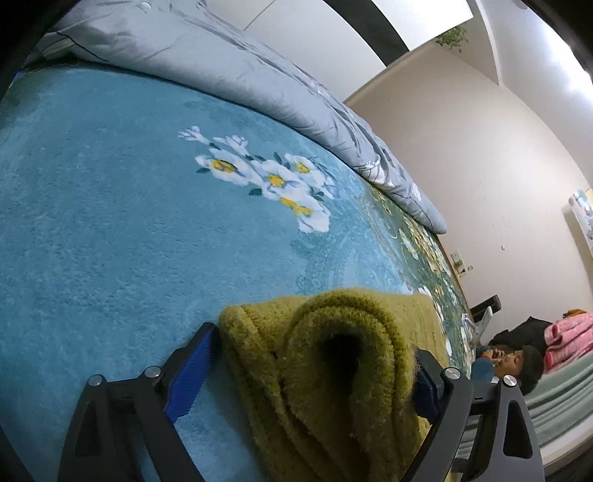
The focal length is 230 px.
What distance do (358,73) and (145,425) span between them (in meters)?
2.02

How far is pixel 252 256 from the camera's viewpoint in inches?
6.37

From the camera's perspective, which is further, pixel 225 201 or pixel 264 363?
pixel 225 201

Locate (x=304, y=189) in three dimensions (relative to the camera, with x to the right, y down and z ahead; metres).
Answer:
(0.008, -0.082, 0.267)

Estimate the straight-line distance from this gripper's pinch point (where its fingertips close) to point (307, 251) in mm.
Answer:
90

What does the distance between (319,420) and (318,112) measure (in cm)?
45.9

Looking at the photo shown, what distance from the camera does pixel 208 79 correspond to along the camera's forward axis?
0.696ft

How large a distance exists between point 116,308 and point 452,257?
2433 mm

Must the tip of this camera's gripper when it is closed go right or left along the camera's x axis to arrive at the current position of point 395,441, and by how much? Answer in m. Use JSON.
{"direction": "right", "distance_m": 0.041}

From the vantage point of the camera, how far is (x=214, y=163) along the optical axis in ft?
0.58

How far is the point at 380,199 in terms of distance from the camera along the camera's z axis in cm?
51.7

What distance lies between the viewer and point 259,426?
3.55 inches

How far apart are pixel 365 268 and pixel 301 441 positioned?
226 millimetres

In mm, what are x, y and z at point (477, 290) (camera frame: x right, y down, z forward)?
(1766, 321, 1703)

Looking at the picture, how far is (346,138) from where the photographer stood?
435mm

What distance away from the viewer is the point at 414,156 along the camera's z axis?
208.3 centimetres

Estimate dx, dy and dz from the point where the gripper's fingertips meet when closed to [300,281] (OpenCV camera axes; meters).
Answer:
(0.002, -0.015, 0.053)

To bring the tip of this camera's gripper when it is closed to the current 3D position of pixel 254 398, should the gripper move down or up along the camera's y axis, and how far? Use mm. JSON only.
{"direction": "down", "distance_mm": 35}

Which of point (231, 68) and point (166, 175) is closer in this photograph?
point (166, 175)

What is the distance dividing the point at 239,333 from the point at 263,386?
27 millimetres

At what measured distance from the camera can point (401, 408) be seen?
6.7 centimetres

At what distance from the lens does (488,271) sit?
1623 mm

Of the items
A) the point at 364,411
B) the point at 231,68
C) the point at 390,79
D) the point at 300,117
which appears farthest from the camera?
the point at 390,79

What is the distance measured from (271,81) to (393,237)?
1.255ft

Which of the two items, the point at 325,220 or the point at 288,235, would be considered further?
the point at 325,220

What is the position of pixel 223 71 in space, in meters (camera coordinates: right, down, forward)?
(-0.103, -0.258, 0.223)

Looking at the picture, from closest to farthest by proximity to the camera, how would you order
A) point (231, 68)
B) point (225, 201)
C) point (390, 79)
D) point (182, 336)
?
point (182, 336) < point (225, 201) < point (231, 68) < point (390, 79)
